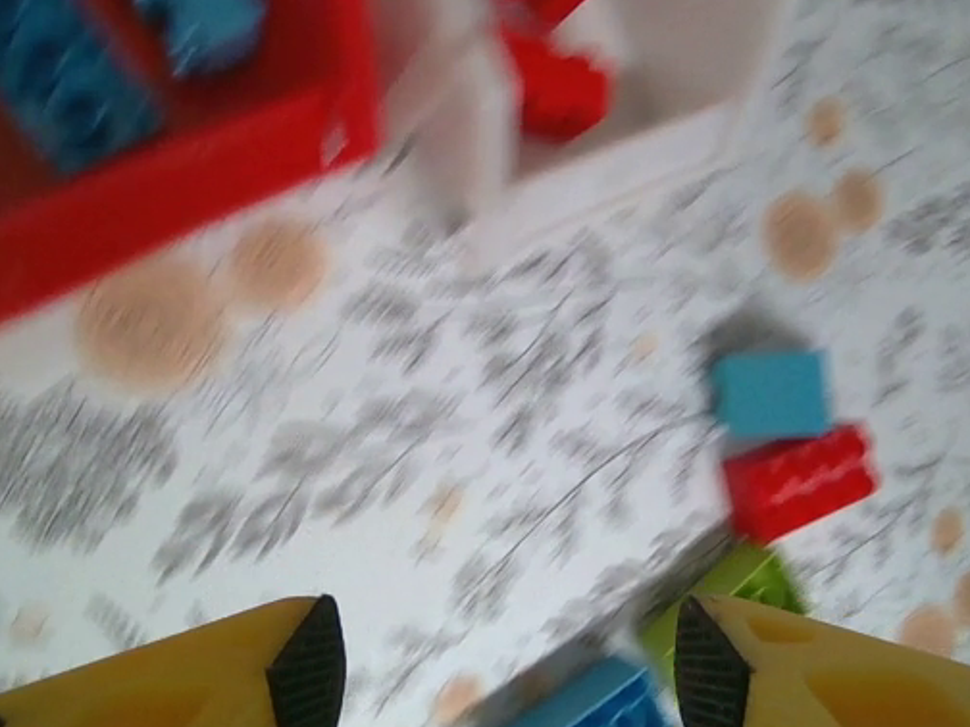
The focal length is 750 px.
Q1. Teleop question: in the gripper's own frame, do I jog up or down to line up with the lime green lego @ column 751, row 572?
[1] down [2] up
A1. 1

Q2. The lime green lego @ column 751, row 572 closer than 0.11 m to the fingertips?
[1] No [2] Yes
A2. 1

